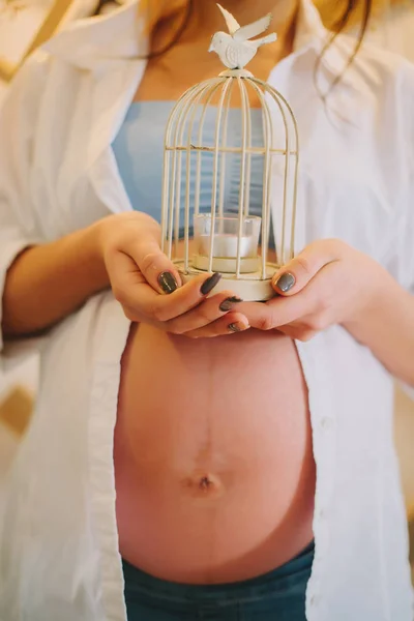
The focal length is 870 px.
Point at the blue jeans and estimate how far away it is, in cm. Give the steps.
Position in the image: (220, 597)
Edges: (127, 601), (305, 589)
Size in pixels = sqrt((305 - 127)^2 + (601 - 589)^2) = 178 px
Actual size ≈ 15.5 cm
Depth = focal length * actual size / size in pixels = 870 * 15.5 / 178 = 75.8 cm
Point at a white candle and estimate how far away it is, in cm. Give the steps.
Position in the image: (228, 245)
Edges: (199, 245), (256, 246)
Size in pixels = sqrt((256 - 199)^2 + (246 - 245)^2) = 57 px
Actual size ≈ 4.3 cm
Depth = focal length * actual size / size in pixels = 870 * 4.3 / 57 = 65.6 cm
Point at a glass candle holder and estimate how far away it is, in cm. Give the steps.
Position in the image: (227, 242)
Edges: (195, 238), (258, 246)
Size in pixels = sqrt((258 - 195)^2 + (246 - 238)^2) = 64 px
Actual size ≈ 4.8 cm
Depth = focal length * actual size / size in pixels = 870 * 4.8 / 64 = 65.2 cm
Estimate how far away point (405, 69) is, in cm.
78.6
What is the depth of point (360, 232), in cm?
78.1
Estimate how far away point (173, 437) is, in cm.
71.0
